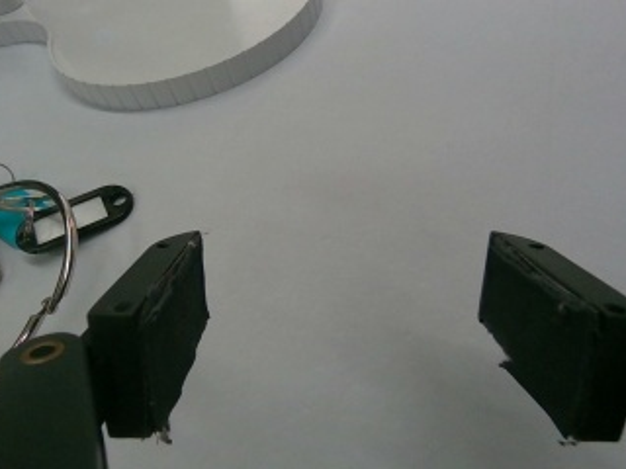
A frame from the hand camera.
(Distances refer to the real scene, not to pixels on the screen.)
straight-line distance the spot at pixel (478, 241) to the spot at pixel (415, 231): 0.021 m
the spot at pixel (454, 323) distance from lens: 0.133 m
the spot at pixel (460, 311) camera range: 0.135 m
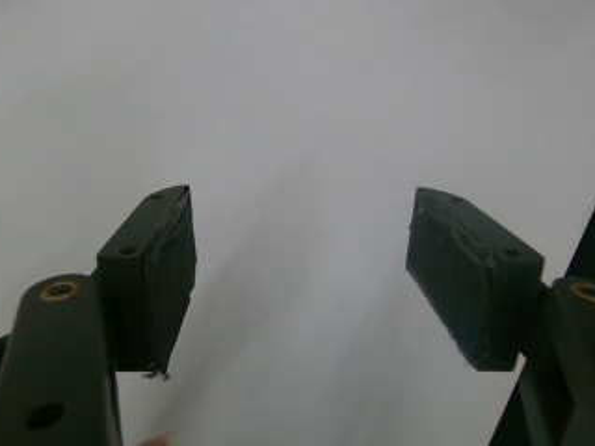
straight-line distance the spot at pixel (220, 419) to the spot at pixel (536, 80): 0.206 m
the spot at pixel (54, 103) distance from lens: 0.151 m
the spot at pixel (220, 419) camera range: 0.131 m
